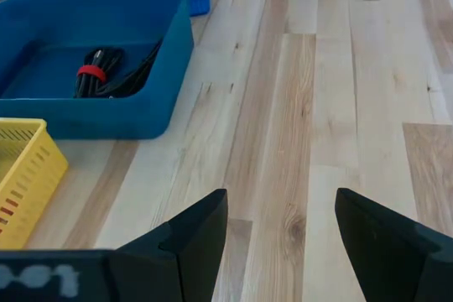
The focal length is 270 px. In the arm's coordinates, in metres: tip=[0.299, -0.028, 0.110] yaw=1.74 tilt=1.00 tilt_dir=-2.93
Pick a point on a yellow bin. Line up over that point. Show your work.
Yellow bin: at (27, 159)
Going straight down, the gripper lands at: (283, 273)
Offset right in the image ≈ -0.203 m
Offset up in the image ≈ 0.076 m
Image right, in the arm's axes = (cos(yaw), sin(yaw)) = (cos(1.74), sin(1.74)) = (-0.168, 0.986)
Image up, in the arm's axes = (-sin(yaw), cos(yaw)) = (-0.986, -0.168)
Move = offset right × image right + offset up × image up = -0.203 × (-0.168, 0.986) + 0.076 × (-0.986, -0.168) = (-0.041, -0.213) m
New position = tip + move = (0.299, -0.028) + (-0.041, -0.213) = (0.258, -0.241) m
Length of the move = √((-0.041)² + (-0.213)²) = 0.217 m
Lined up before moving (within 0.02 m)? 0.217 ≥ 0.02, so no
